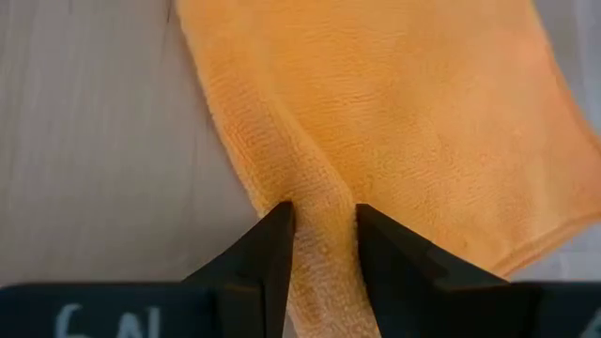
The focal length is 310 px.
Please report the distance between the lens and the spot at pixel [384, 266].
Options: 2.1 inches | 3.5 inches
3.5 inches
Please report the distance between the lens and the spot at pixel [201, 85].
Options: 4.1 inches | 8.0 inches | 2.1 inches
4.1 inches
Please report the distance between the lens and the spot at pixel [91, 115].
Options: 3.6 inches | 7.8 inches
3.6 inches
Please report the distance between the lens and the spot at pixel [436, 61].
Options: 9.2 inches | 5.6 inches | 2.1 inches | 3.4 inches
5.6 inches
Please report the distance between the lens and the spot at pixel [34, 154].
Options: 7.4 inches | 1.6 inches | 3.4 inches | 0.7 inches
3.4 inches
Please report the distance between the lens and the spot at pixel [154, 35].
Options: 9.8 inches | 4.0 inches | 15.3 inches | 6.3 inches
4.0 inches
